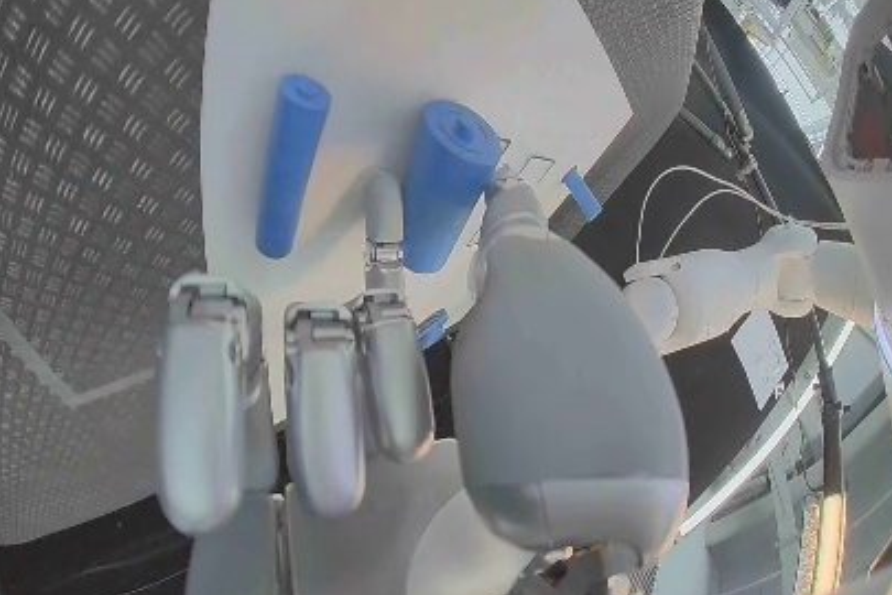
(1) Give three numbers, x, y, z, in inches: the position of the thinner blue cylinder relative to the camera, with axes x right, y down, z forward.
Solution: (-1.6, -0.9, 2.8)
